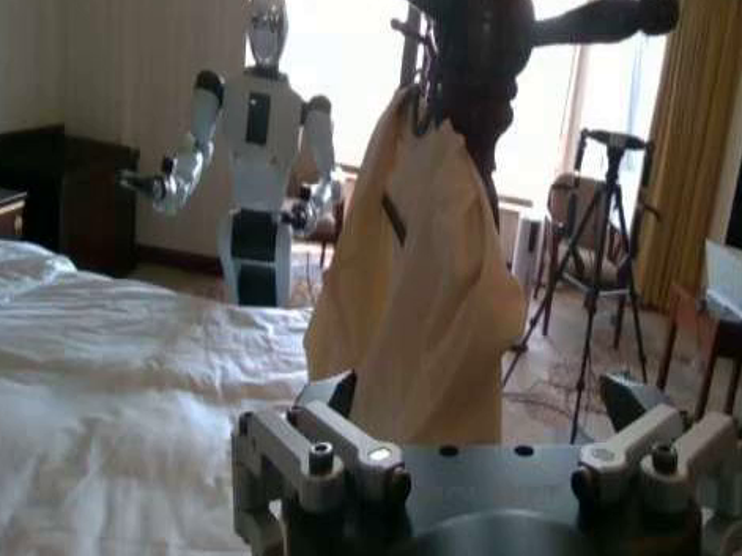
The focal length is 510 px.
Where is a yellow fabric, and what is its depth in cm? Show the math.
Location: (706, 44)
Edges: (653, 130), (724, 143)
Apparent size = sqrt((724 - 653)^2 + (143 - 130)^2) = 72 px
True size ≈ 61.1 cm
Depth = focal length * true size / apparent size = 510 * 61.1 / 72 = 432.8 cm
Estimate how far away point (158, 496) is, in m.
0.979
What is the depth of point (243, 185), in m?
1.938
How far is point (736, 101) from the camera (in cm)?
440.1
